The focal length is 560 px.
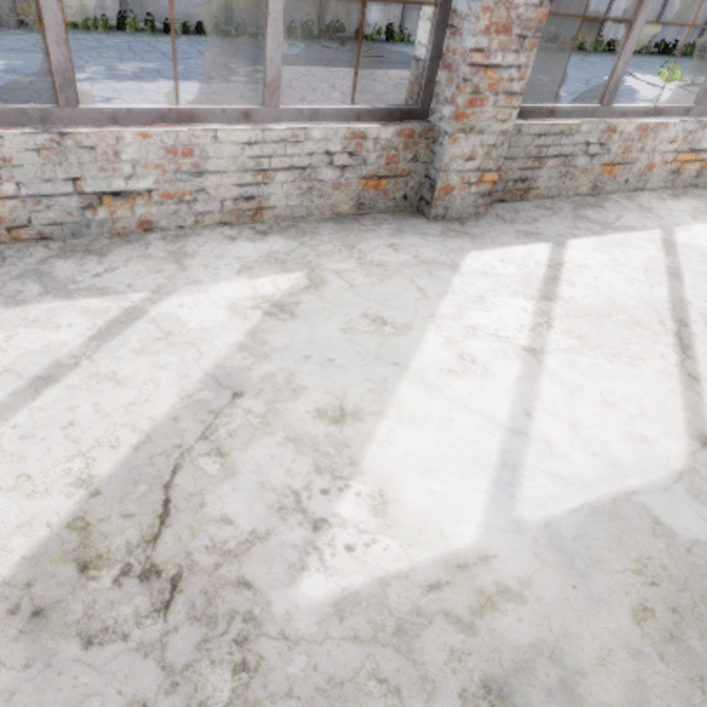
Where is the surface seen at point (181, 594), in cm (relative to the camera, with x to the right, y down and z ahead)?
(-61, 86, 191)

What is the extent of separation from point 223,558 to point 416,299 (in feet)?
7.21

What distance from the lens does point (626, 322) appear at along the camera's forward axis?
12.6 feet

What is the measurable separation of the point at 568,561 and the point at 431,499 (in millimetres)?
592

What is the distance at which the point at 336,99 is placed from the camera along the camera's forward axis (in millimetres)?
12015

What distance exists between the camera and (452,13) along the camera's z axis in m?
4.07

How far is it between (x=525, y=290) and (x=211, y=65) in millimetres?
11907

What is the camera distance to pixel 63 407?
2529 millimetres

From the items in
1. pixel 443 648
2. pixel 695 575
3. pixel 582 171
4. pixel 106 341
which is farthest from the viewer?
pixel 582 171

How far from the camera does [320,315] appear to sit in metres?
3.41

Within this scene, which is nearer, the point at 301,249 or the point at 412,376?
the point at 412,376

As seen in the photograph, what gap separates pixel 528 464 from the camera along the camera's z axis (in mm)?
2653

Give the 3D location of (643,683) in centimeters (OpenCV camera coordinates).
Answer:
(99, 114, 190)

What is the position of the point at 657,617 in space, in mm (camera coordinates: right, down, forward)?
(1149, 1004, 2111)

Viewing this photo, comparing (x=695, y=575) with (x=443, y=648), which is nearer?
(x=443, y=648)

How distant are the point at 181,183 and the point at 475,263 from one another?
7.17 ft

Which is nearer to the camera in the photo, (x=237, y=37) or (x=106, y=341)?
(x=106, y=341)

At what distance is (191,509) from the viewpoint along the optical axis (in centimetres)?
219

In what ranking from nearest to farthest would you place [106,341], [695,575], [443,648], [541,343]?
1. [443,648]
2. [695,575]
3. [106,341]
4. [541,343]

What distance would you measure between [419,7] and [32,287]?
1930cm

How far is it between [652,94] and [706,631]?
60.1ft

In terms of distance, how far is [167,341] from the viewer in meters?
3.01

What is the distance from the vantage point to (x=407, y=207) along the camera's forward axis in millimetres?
4803
